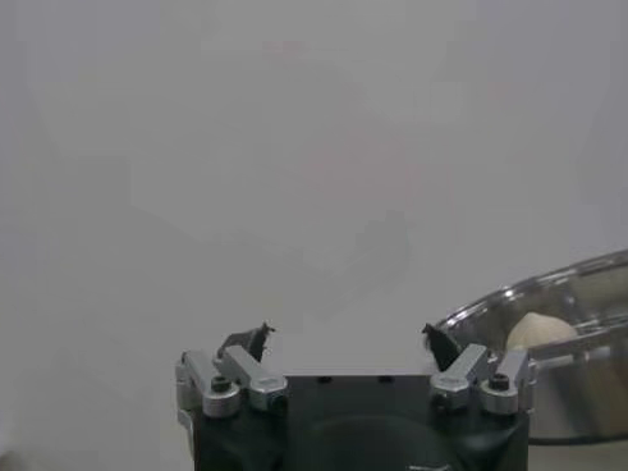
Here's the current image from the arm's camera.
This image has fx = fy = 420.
distance camera the surface at (550, 274) -> Approximately 50.6cm.
Which of the two, the surface at (580, 271) or the surface at (269, 105), is further from the camera? -> The surface at (269, 105).
Checking: how far is the baozi at (540, 333) from the surface at (580, 271)? -> Approximately 11.0cm.
What depth does the camera see the baozi at (540, 333) at? -> Approximately 43.7cm.
Tell me how far into the scene the surface at (450, 168) sits, measured from the camera. -> Approximately 73.9cm.
